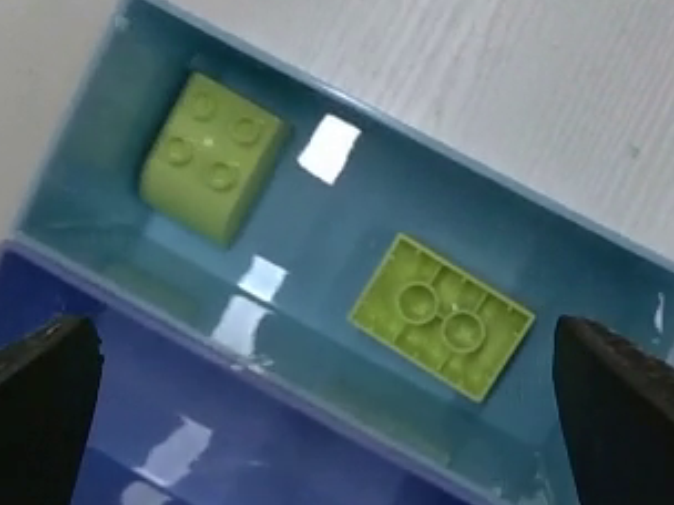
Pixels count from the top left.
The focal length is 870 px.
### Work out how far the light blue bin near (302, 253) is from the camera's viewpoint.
0.288 metres.

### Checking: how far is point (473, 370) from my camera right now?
0.262 metres.

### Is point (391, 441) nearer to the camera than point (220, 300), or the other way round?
Point (391, 441).

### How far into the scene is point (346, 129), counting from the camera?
0.283 metres.

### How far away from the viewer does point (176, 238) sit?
0.294 metres.

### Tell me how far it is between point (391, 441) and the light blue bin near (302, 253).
0.088 metres.

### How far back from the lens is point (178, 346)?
0.297 metres.

